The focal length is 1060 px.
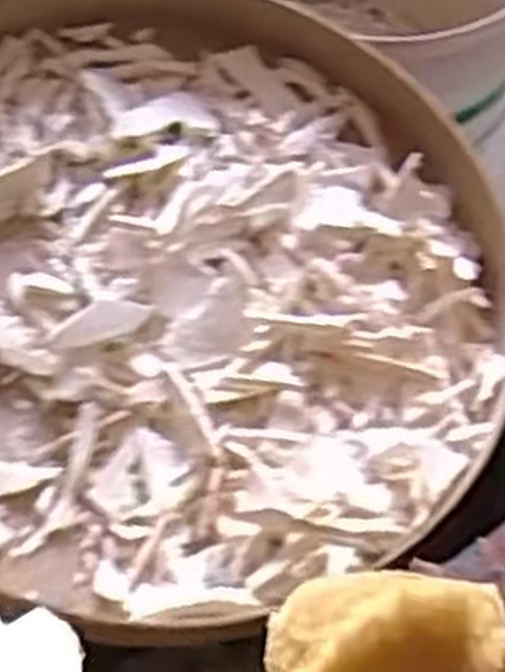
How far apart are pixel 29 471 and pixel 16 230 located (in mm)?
113

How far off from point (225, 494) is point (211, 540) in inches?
0.72

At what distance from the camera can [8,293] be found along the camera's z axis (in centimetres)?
45.2

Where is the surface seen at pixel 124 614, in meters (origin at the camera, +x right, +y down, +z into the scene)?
(-0.047, 0.099, 0.399)

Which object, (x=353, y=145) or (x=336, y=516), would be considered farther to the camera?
(x=353, y=145)

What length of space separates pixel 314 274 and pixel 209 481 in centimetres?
10.4

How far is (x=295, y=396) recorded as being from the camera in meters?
0.44

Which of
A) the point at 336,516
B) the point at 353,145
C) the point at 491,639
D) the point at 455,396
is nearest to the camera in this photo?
the point at 491,639

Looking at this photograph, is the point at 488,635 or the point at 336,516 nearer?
the point at 488,635

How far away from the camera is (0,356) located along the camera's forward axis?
0.44 metres

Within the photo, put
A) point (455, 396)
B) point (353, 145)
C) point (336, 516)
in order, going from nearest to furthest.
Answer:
point (336, 516) < point (455, 396) < point (353, 145)

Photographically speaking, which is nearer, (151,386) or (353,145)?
(151,386)

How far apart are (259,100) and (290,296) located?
112 mm

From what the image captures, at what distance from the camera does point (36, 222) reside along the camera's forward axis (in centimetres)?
47.2

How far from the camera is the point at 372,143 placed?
520 mm

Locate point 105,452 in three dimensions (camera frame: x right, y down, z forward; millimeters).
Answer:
(-60, 46, 435)

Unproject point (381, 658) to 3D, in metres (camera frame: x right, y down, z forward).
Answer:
(0.027, 0.070, 0.254)

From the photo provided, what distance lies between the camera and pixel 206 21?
1.723ft

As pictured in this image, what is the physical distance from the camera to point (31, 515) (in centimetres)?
41.5

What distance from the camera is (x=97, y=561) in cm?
41.1

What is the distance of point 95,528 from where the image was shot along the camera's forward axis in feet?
1.36

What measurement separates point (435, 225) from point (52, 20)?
0.21 m
